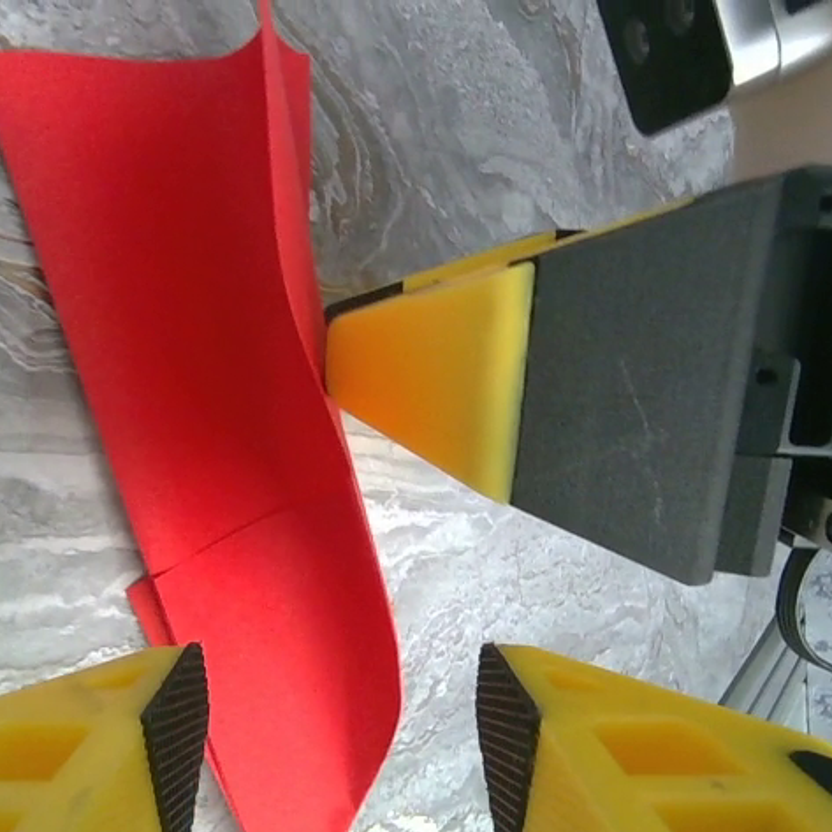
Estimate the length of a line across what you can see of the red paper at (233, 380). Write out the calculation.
Actual size ≈ 17.0 cm
Edges: (140, 62), (359, 804)
Size in pixels = √((359 - 140)² + (804 - 62)²) = 774 px
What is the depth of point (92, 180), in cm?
12.7
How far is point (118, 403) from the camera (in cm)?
13.1
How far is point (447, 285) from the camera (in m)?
0.108
